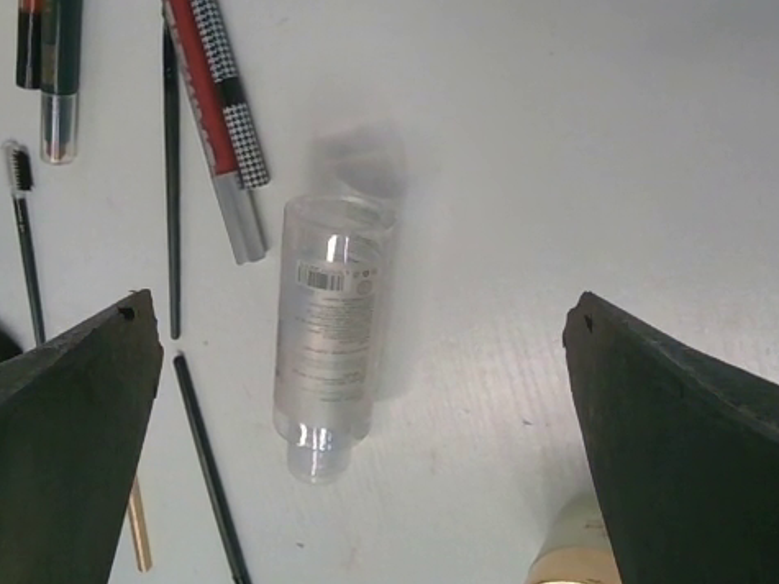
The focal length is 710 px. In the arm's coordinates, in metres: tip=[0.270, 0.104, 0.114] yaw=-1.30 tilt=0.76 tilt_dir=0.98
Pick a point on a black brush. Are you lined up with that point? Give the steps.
Black brush: at (18, 158)
Going straight down, the gripper lands at: (533, 183)
Gap right in the image ≈ -0.283 m
Gap up in the image ≈ -0.029 m, after correcting for the viewing angle (in raw pixels, the point is above the landing spot)
Image right, in the arm's axes = (cos(yaw), sin(yaw)) = (cos(-1.30), sin(-1.30)) = (0.267, -0.964)
Image up, in the arm's axes = (-sin(yaw), cos(yaw)) = (0.964, 0.267)
Move = gap right × image right + gap up × image up = -0.283 × (0.267, -0.964) + (-0.029) × (0.964, 0.267) = (-0.104, 0.265) m
New position = tip + move = (0.270, 0.104) + (-0.104, 0.265) = (0.166, 0.369) m
Length of the move = √((-0.104)² + 0.265²) = 0.285 m
Lined up (within 0.02 m)? 0.285 ≥ 0.02, so no
